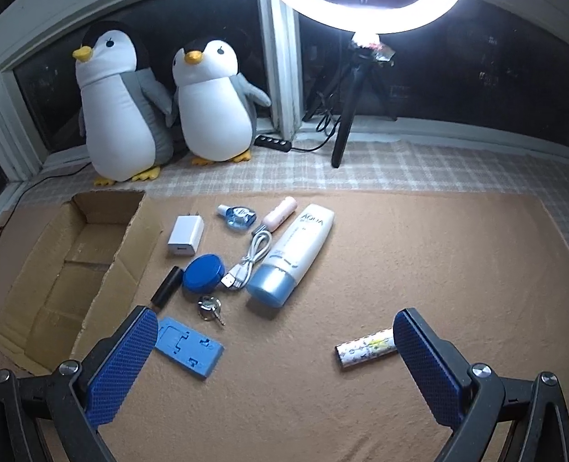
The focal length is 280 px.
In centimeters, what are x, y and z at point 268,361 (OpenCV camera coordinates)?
(-1.4, 12.3, 24.5)

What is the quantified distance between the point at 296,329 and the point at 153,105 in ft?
1.366

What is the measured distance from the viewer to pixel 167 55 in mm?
420

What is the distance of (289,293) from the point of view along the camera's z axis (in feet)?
0.913

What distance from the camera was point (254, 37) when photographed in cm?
40.4

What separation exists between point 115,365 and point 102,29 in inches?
19.74

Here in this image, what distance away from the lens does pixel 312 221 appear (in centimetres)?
32.7

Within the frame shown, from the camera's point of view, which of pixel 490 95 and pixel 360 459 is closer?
pixel 360 459

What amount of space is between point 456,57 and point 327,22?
0.975ft

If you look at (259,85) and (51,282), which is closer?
(51,282)

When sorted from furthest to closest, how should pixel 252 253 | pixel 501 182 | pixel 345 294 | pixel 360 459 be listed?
pixel 501 182 → pixel 252 253 → pixel 345 294 → pixel 360 459

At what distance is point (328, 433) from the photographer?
19.5 cm

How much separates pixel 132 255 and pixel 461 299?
1.252 feet

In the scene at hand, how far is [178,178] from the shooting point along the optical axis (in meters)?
0.452

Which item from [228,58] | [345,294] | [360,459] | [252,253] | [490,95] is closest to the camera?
[360,459]

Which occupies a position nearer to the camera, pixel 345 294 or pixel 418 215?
pixel 345 294

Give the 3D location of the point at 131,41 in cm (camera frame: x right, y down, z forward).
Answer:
(-24.7, -31.0, 33.1)

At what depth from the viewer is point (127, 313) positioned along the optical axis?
0.911 ft

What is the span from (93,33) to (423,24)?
0.497 m

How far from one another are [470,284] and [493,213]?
0.507 feet

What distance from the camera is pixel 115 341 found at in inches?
3.00

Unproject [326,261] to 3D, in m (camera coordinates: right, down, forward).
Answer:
(0.048, 0.035, 0.319)

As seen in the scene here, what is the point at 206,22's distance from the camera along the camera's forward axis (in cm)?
37.7
